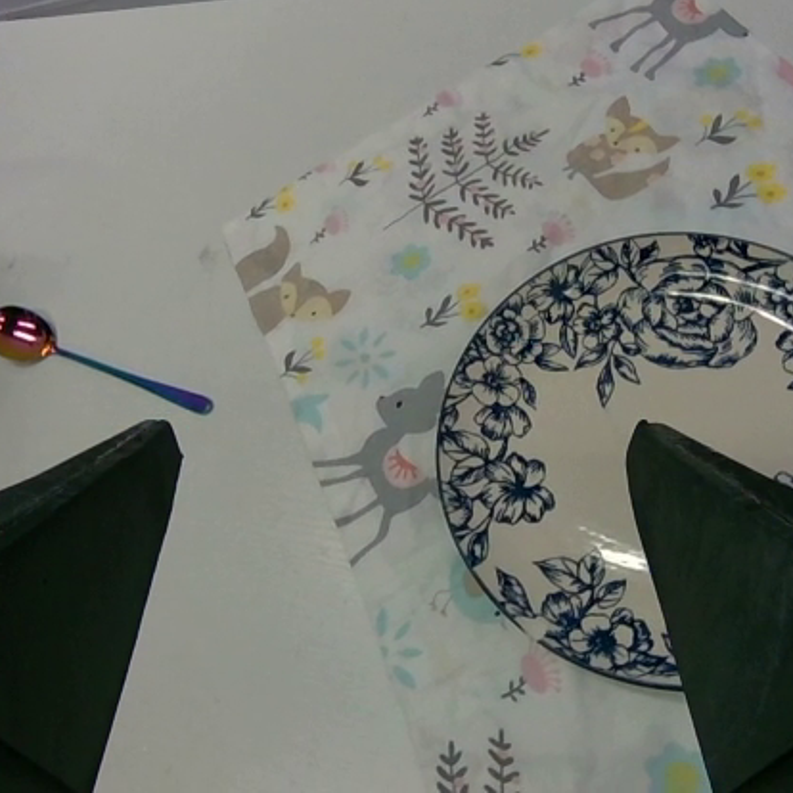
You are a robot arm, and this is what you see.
To push the plate @ x=717, y=338 off the nearer of the photo's left and right edges, which side of it do I poke, right or left?

Left.

As a diptych made by cutting this image in two, which panel omits the part of the cloth @ x=644, y=117, right or left?

Left.

